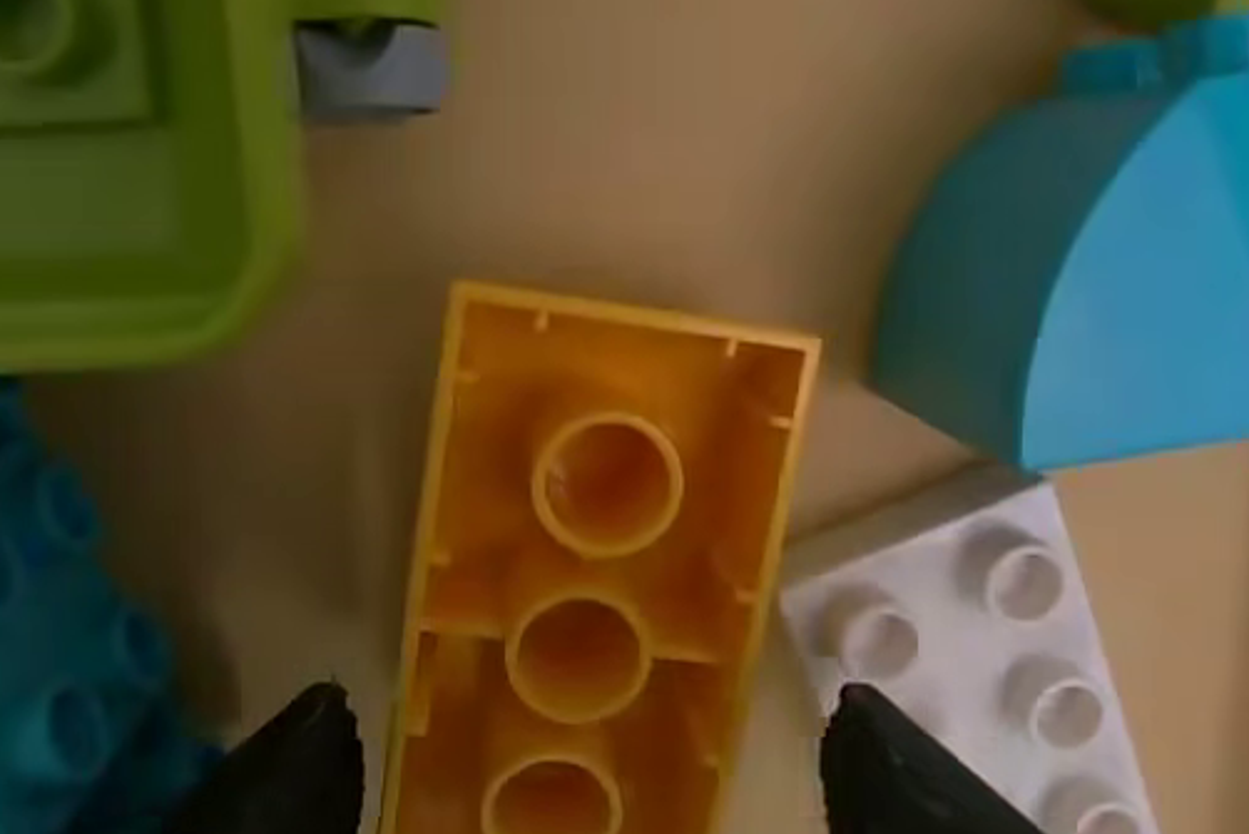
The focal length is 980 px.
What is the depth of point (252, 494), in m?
0.105
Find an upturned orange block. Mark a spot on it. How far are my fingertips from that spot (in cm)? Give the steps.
Where the fingertips would meet: at (586, 740), depth ≈ 9.5 cm
Upturned orange block: at (580, 658), depth ≈ 8.6 cm
Forward = object depth − fingertip depth = 8.6 − 9.5 = -0.9 cm
Right of the fingertips ≈ -0.1 cm
Down from the fingertips ≈ -1.0 cm
Straight-line distance = √(forward² + right² + down²) = √((-0.9)² + (-0.1)² + (-1.0)²) = 1.3 cm
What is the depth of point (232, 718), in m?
0.110
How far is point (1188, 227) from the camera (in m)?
0.078
